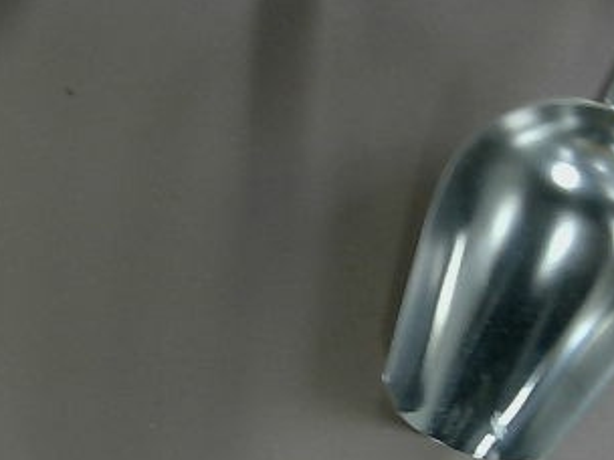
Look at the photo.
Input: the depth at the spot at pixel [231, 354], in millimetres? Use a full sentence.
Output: Seen from the camera, the spot at pixel [231, 354] lies at a depth of 391 mm.
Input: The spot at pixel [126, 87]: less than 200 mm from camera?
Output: no
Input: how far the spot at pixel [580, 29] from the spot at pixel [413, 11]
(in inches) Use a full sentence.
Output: A straight line from the spot at pixel [580, 29] to the spot at pixel [413, 11] would be 2.8 in long.
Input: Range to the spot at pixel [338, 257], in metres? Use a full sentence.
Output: Along the camera's viewing axis, the spot at pixel [338, 257] is 0.396 m out.
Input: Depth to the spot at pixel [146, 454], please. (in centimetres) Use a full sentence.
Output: The depth of the spot at pixel [146, 454] is 38.7 cm.
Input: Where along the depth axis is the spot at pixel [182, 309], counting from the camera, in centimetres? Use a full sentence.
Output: From where the picture was taken, the spot at pixel [182, 309] is about 39.3 cm away.
